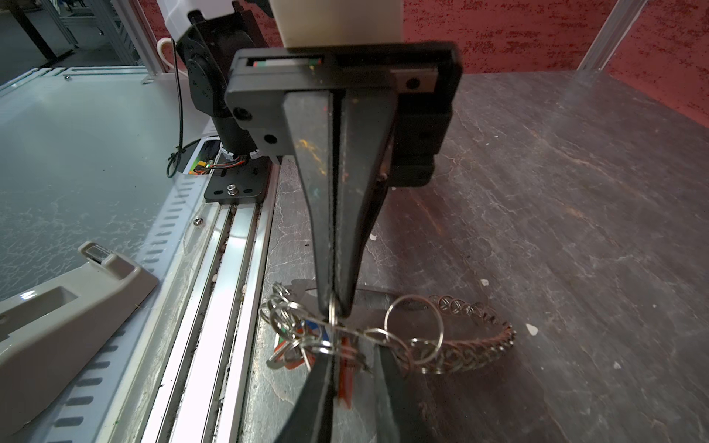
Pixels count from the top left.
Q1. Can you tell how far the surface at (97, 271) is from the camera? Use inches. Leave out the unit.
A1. 8.2

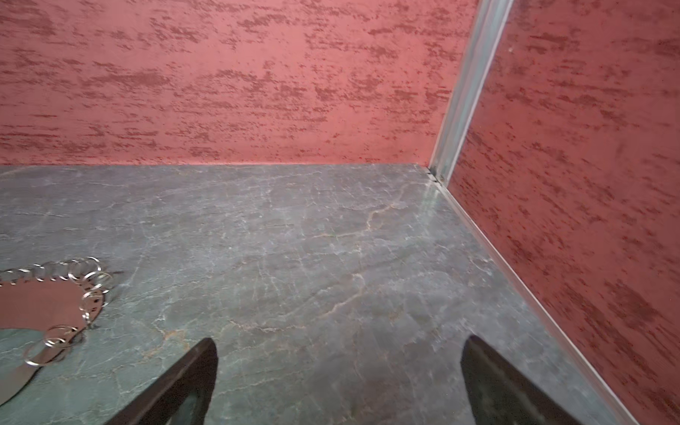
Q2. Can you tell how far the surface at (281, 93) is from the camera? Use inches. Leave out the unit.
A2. 16.3

